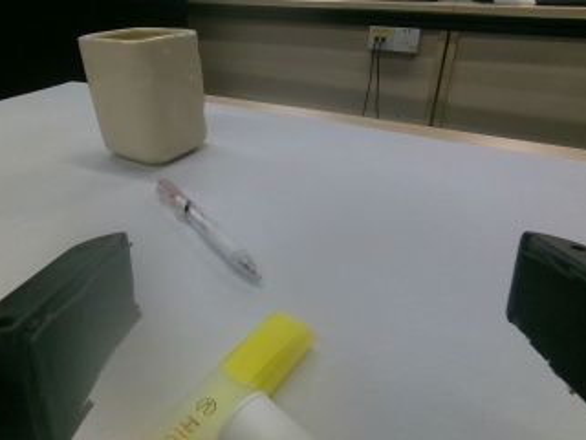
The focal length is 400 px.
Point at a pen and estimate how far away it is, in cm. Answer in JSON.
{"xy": [207, 228], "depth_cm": 26.5}
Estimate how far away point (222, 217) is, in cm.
28.8
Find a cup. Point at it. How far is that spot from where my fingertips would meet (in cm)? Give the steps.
Where the fingertips would meet: pixel (314, 242), depth ≈ 11.2 cm
Cup: pixel (141, 90), depth ≈ 32.7 cm
Ahead = object depth − fingertip depth = 32.7 − 11.2 = 21.5 cm
Right of the fingertips ≈ -12.5 cm
Down from the fingertips ≈ -11.2 cm
Straight-line distance = √(ahead² + right² + down²) = √(21.5² + (-12.5)² + (-11.2)²) = 27.3 cm
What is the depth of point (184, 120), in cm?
36.4
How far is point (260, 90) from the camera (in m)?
1.692
